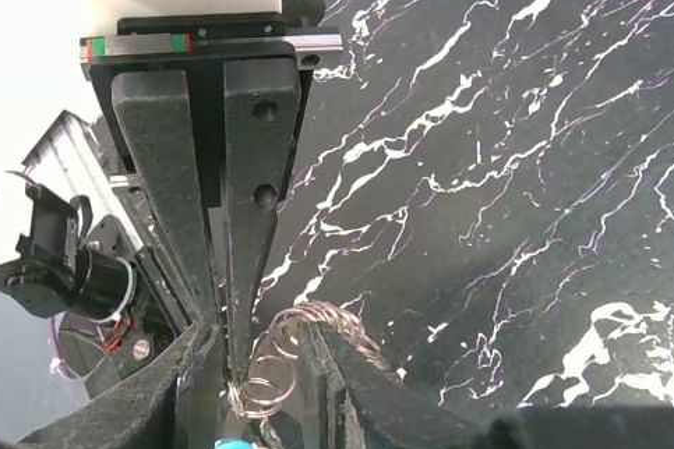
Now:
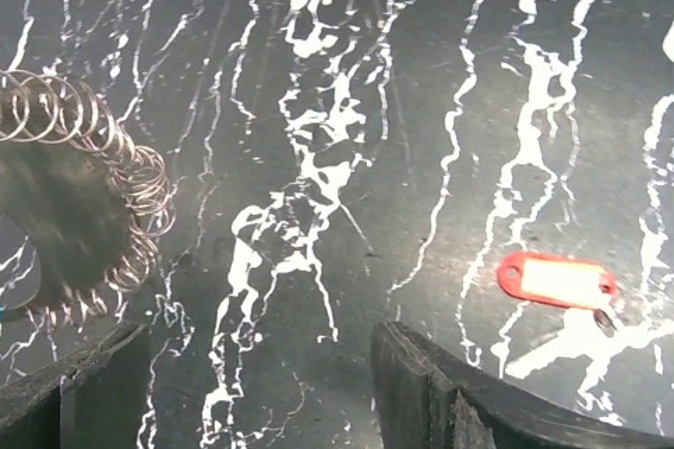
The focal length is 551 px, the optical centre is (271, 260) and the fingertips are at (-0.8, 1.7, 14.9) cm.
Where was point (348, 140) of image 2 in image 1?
out of view
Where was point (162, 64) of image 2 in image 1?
[589, 121]
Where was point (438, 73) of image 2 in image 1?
out of view
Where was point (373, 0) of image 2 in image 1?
out of view
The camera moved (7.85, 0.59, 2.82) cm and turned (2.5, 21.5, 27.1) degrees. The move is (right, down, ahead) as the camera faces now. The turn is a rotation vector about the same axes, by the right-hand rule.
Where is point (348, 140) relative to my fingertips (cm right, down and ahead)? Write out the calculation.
Match in image 1: out of view, so can't triangulate
Depth by eye ≈ 30.1 cm
Right of the camera = (x - centre x) × depth / focal length = (348 - 271) × 30.1 / 551 = 4.2 cm
Down from the camera = (y - centre y) × depth / focal length = (140 - 260) × 30.1 / 551 = -6.6 cm
Offset = (right, down, depth) - fingertips = (4.2, -6.6, 30.1) - (-0.8, 1.7, 14.9) = (5.0, -8.3, 15.2) cm
Between the fingers? no
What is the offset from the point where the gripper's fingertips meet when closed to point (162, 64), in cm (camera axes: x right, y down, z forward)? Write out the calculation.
Match in image 1: (589, 121)
Lens distortion: small
With the camera's turn undone = (589, 121) rotated by (-2.5, -21.5, -27.1) degrees = (280, 89)
Disparity in x = 280 - 162 = 118 px
Pixels from centre = 280 - 271 = 9 px
Depth = (focal length × move right - pixels from centre × move ahead) / disparity = (551 × 7.85 - 9 × 2.82) / 118 = (4325.35 - 25.38) / 118 = 4299.97 / 118 = 36.4 cm
Right of the camera = (x - centre x) × depth / focal length = (162 - 271) × 36.4 / 551 = -7.2 cm
Down from the camera = (y - centre y) × depth / focal length = (64 - 260) × 36.4 / 551 = -12.9 cm
Offset = (right, down, depth) - fingertips = (-7.2, -12.9, 36.4) - (-0.8, 1.7, 14.9) = (-6.4, -14.6, 21.5) cm
Between the fingers? no
